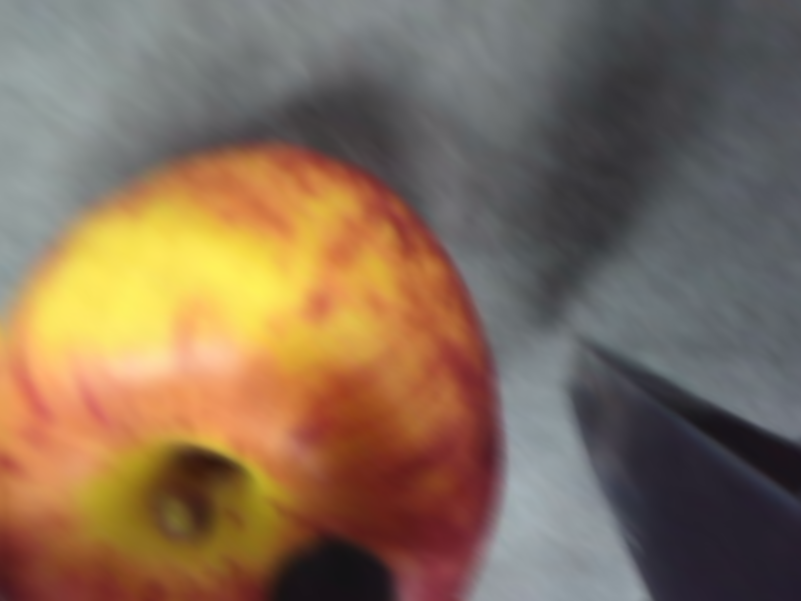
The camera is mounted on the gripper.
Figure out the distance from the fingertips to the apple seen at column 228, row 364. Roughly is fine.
6 centimeters.

